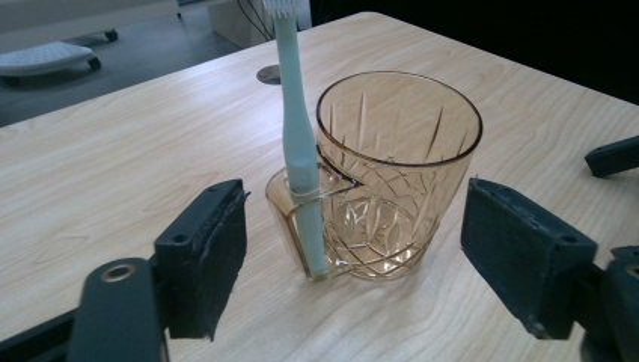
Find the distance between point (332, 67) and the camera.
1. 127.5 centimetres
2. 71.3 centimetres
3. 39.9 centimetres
3
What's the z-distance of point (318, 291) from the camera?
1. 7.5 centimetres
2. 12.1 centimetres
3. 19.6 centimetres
3
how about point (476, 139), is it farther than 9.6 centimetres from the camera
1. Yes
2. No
1
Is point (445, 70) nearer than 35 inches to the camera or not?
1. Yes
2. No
1
